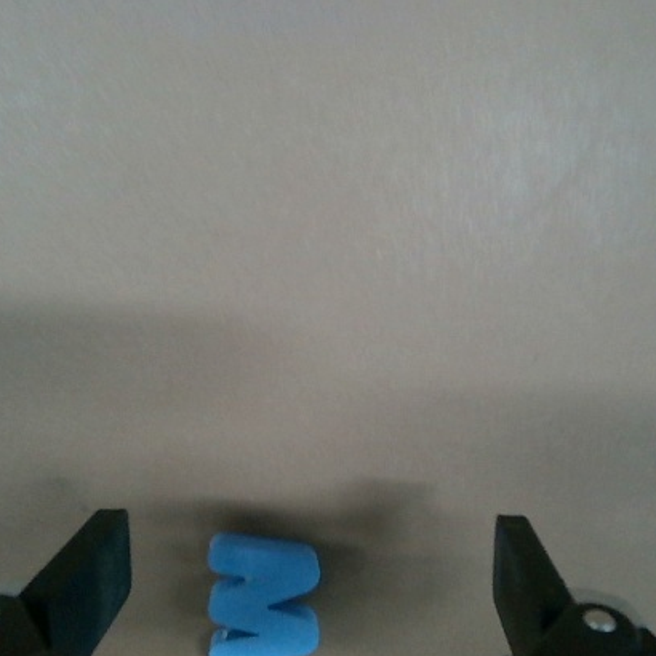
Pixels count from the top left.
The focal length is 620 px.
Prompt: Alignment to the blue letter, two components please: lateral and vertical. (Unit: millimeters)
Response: left by 13mm, then down by 28mm

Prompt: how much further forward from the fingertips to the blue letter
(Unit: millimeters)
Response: roughly 6mm

